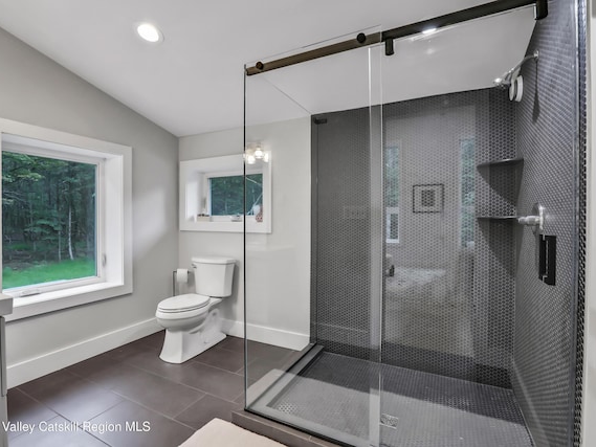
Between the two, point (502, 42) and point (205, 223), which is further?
point (205, 223)

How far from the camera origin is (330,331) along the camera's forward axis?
7.86 feet

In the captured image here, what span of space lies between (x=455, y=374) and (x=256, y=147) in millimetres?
2072

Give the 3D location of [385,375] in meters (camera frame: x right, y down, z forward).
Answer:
(0.60, 1.05, 2.12)

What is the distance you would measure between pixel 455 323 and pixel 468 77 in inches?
61.1

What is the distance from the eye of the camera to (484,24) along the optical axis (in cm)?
156

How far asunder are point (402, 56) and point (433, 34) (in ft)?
0.66

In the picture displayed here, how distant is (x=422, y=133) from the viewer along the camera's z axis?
2.08 metres

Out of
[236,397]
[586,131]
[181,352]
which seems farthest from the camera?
[181,352]

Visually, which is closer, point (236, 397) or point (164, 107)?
point (236, 397)

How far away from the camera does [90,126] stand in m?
2.40

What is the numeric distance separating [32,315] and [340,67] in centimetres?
269

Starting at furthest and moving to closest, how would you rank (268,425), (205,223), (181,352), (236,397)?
(205,223) > (181,352) > (236,397) > (268,425)

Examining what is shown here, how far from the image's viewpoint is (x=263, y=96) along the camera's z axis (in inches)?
85.6

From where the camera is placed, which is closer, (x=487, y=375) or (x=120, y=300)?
(x=487, y=375)

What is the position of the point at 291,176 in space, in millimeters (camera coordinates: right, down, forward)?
(-54, -382, 2468)

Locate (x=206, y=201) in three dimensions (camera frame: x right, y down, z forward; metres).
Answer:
(-0.99, -0.24, 3.28)

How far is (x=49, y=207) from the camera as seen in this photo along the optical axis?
2422 millimetres

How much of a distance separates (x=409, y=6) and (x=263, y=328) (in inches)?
86.1

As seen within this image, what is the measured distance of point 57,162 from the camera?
2458 mm

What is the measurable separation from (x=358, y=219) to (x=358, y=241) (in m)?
0.16

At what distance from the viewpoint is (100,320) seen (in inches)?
98.3

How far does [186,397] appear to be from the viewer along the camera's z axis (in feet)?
6.23
